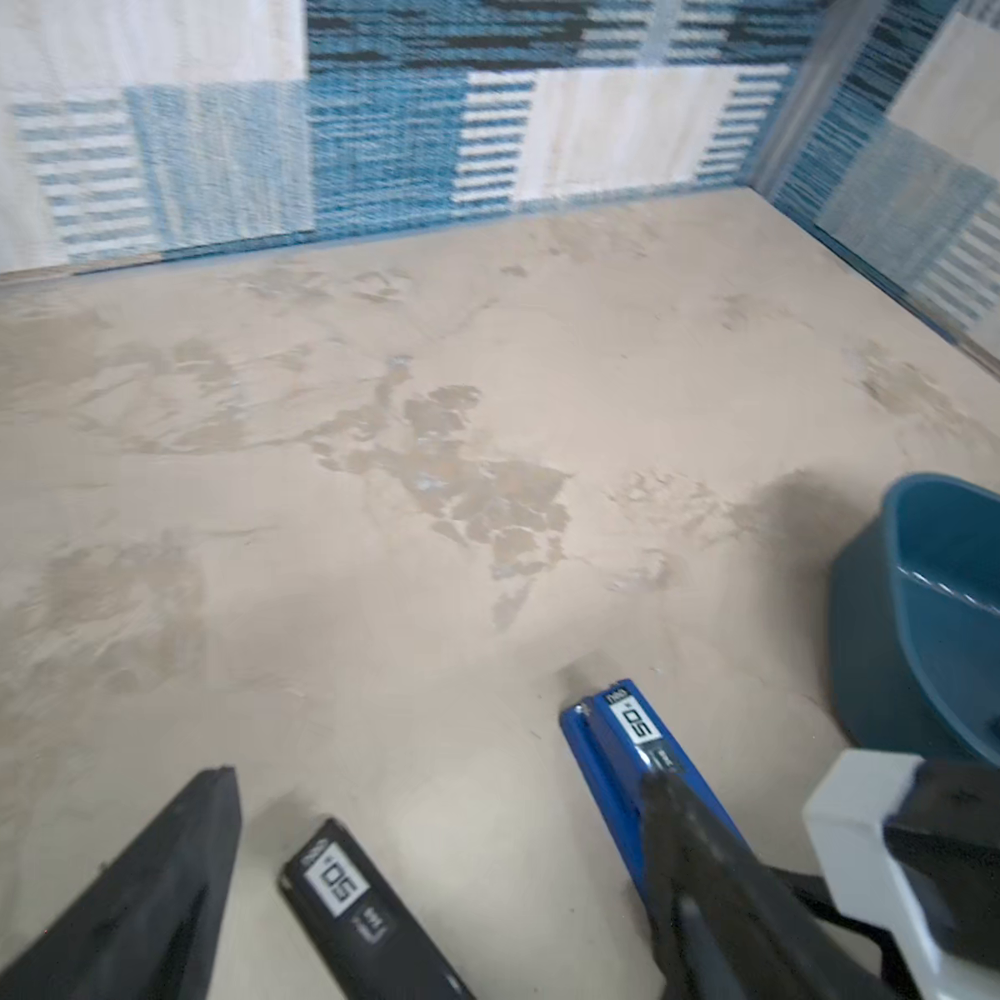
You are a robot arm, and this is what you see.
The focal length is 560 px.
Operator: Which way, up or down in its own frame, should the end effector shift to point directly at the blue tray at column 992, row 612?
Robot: Shift down.
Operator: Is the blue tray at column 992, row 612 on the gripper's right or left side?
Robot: Right for the blue tray at column 992, row 612.
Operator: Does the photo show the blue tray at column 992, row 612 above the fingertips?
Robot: Yes.
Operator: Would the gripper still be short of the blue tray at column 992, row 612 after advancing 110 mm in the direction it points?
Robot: Yes.
